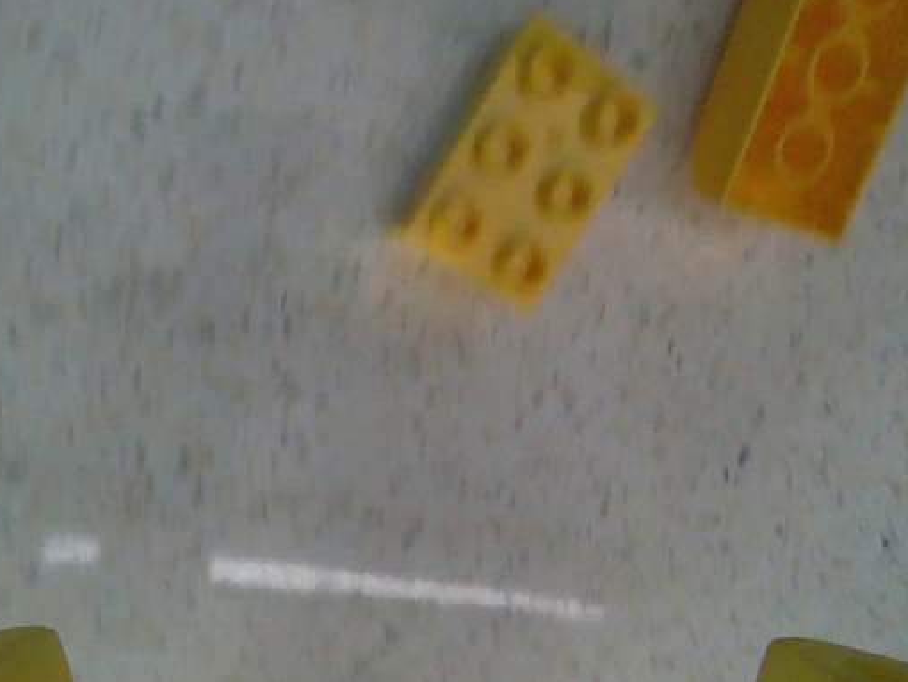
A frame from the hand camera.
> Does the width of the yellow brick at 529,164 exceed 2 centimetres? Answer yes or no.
yes
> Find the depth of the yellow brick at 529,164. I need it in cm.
Its depth is about 13.4 centimetres.
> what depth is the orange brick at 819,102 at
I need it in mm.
138 millimetres or so.
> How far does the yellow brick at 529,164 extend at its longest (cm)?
About 4.8 centimetres, I think.
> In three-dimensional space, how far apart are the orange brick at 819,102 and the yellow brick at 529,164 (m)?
I'd say 0.062 metres.
